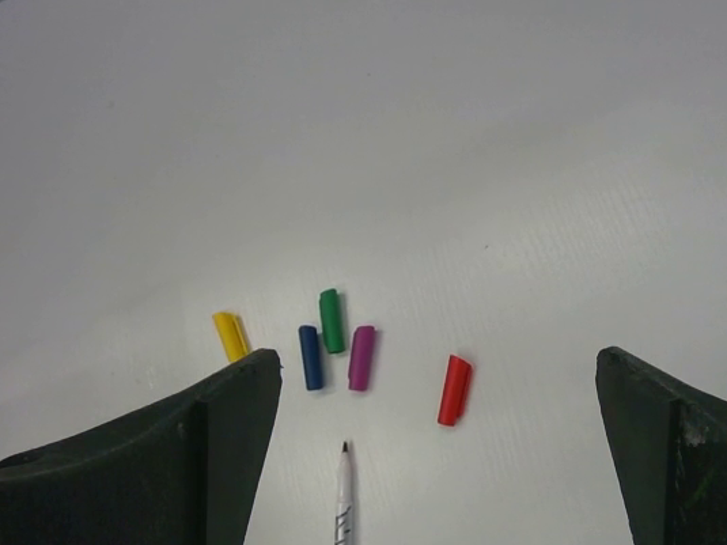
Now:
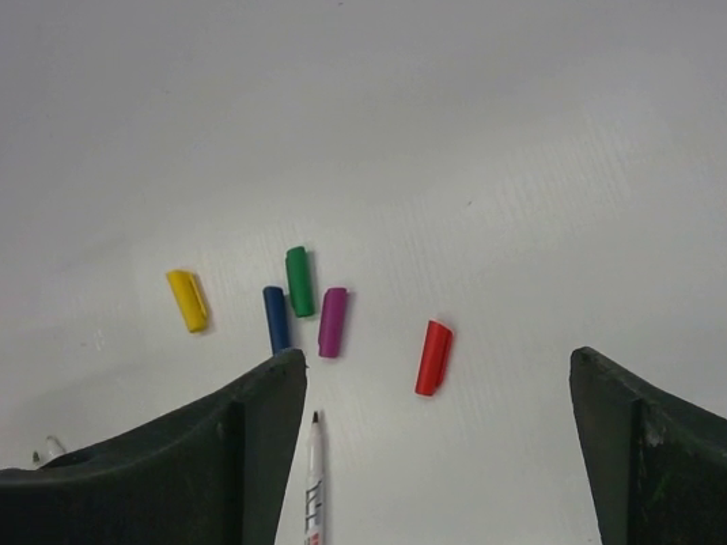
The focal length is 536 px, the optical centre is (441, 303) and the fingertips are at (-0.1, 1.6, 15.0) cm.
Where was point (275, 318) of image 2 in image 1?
[310, 354]
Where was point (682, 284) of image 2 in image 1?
[692, 319]
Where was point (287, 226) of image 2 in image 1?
[321, 272]
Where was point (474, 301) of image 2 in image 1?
[493, 336]
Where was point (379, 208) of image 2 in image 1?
[404, 254]
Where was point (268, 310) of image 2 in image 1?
[303, 347]
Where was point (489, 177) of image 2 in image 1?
[505, 223]
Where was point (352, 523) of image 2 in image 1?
out of view
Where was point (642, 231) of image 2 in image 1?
[650, 270]
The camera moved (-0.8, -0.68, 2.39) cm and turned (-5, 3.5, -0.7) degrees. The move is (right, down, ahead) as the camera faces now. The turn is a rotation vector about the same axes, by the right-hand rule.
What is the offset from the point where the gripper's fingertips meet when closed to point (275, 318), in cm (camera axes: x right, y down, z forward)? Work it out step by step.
Same point in image 1: (310, 354)
Lens distortion: small
Without the rotation = (310, 354) rotated by (5, -3.5, 0.7) degrees = (275, 306)
Parallax in y = 306 − 318 = -12 px
Pixels from centre = 306 − 303 = 3 px
Depth = (focal length × move down − pixels from centre × move ahead) / parallax = (536 × (-0.68) − 3 × 2.39) / (-12) = (-364.48 − 7.17) / (-12) = -371.65 / (-12) = 31.0 cm
Right of the camera = (x − centre x) × depth / focal length = (275 − 441) × 31.0 / 536 = -9.6 cm
Down from the camera = (y − centre y) × depth / focal length = (318 − 303) × 31.0 / 536 = 0.9 cm
From the fingertips = (right, down, depth) − fingertips = (-9.6, 0.9, 31.0) − (-0.1, 1.6, 15.0) = (-9.5, -0.7, 16.0) cm
Would the fingertips close on that exact spot? no
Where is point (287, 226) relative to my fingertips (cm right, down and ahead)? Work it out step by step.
Same point in image 1: (321, 272)
Lens distortion: small
Without the rotation = (321, 272) rotated by (5, -3.5, 0.7) degrees = (285, 222)
Parallax in y = 222 − 226 = -4 px, too small to triangulate
Depth by eye ≈ 33.3 cm
Right of the camera = (x − centre x) × depth / focal length = (287 − 441) × 33.3 / 536 = -9.6 cm
Down from the camera = (y − centre y) × depth / focal length = (226 − 303) × 33.3 / 536 = -4.8 cm
From the fingertips = (right, down, depth) − fingertips = (-9.6, -4.8, 33.3) − (-0.1, 1.6, 15.0) = (-9.5, -6.4, 18.3) cm
Would the fingertips close on that exact spot? no
